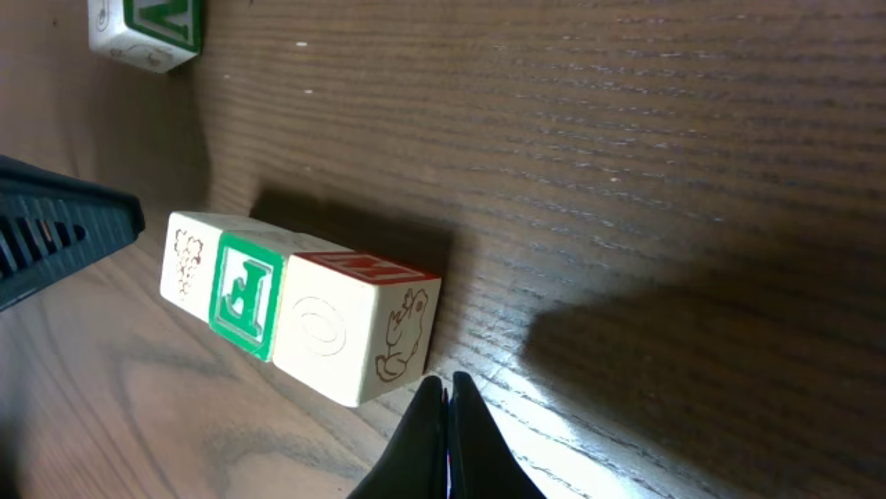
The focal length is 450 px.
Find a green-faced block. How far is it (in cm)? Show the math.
Position in the image: (244, 300)
Endpoints: (237, 345), (253, 243)
Span in the image = √((253 − 237)² + (345 − 243)²) = 103 px
Real span ≈ 2.9 cm
Depth = focal length × real span ÷ span in the image = 450 × 2.9 ÷ 103 = 12.7 cm
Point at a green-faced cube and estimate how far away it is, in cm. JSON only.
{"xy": [143, 29], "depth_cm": 17.1}
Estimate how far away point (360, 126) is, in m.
0.14
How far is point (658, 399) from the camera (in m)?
0.10
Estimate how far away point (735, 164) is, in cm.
8.8
